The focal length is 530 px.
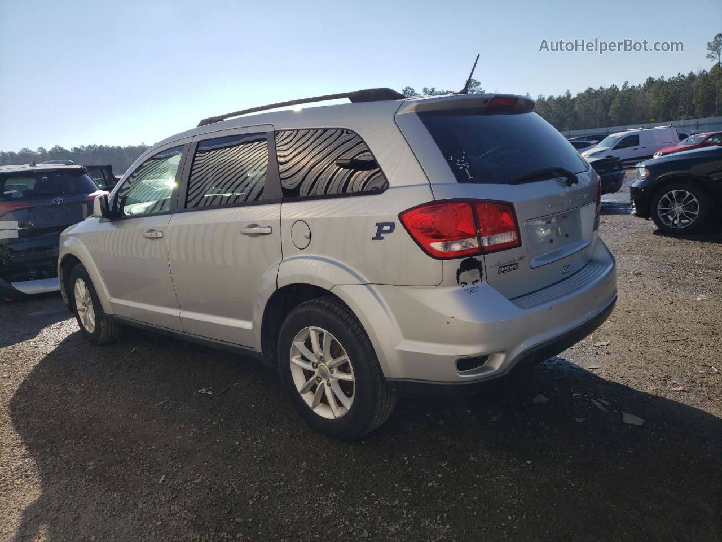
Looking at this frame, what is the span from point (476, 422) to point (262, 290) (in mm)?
1455

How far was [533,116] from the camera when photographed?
321 centimetres

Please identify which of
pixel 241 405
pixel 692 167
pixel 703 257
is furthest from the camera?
pixel 692 167

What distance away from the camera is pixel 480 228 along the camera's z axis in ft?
7.89

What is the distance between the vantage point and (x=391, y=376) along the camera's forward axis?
260 centimetres

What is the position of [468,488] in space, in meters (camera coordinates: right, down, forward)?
(0.50, 1.01, 2.49)

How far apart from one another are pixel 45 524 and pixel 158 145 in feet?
8.97

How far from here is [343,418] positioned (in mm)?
2861

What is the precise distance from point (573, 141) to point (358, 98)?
1342 inches

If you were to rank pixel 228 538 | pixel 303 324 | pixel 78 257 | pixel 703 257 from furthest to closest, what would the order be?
pixel 703 257, pixel 78 257, pixel 303 324, pixel 228 538

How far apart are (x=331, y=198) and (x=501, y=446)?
1582 millimetres

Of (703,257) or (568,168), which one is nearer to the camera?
(568,168)

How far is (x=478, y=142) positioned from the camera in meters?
2.71

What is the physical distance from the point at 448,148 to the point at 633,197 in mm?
7127

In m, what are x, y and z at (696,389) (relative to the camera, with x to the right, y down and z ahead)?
(2.05, 0.73, 3.26)

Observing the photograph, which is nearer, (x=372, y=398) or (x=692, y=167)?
(x=372, y=398)

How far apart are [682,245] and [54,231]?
8482 millimetres

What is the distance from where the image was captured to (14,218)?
22.3 ft

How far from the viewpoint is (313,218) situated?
281 centimetres

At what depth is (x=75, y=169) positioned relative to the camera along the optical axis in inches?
299

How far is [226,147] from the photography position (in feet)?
11.4

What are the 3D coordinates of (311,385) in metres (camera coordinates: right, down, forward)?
(-0.28, 0.65, 3.03)

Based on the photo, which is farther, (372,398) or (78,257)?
(78,257)
